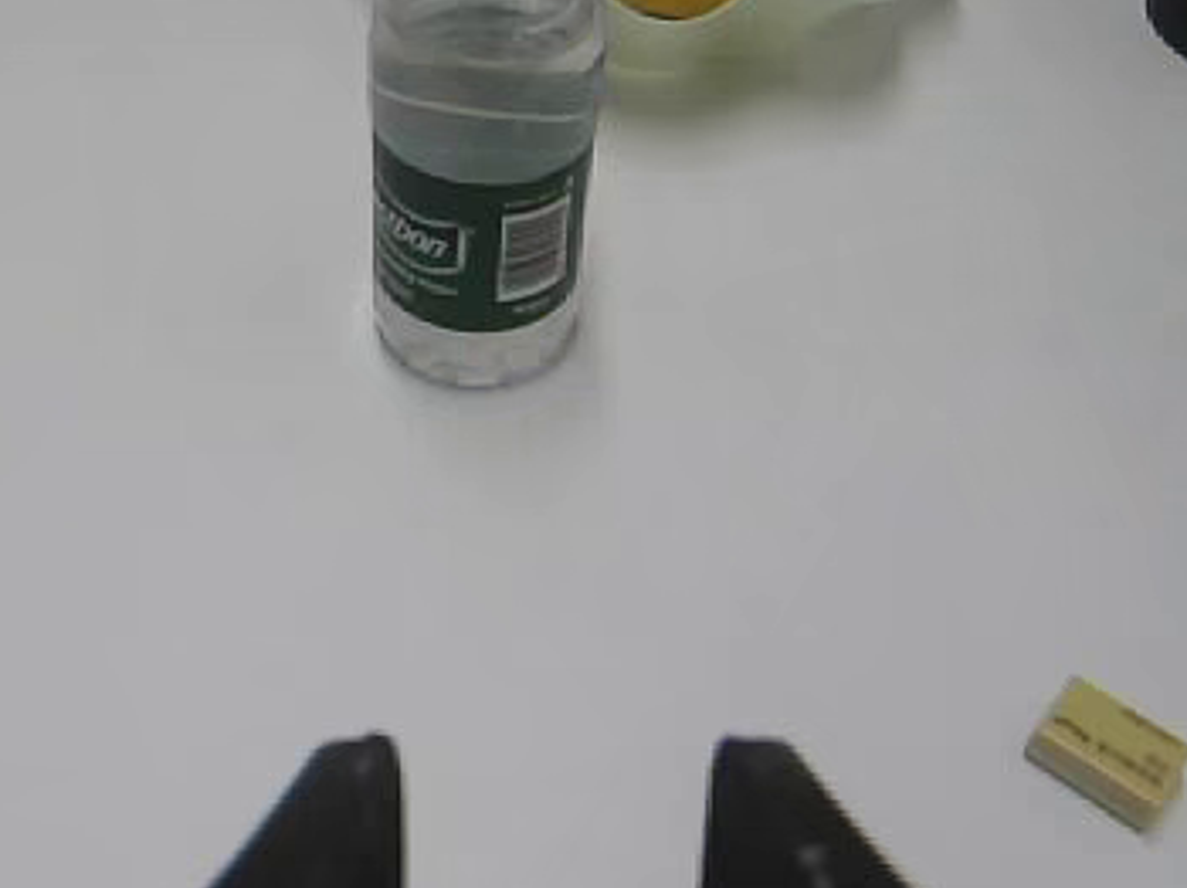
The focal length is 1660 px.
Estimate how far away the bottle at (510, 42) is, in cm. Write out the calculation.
Physical size ~ 5.7 cm
Edge pixels: (367, 42), (605, 42)
Size in pixels = 605 - 367 = 238 px
Depth = focal length * physical size / size in pixels = 1660 * 5.7 / 238 = 39.8 cm
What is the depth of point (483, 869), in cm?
37.3
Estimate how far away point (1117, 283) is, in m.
0.52
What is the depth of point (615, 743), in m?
0.40
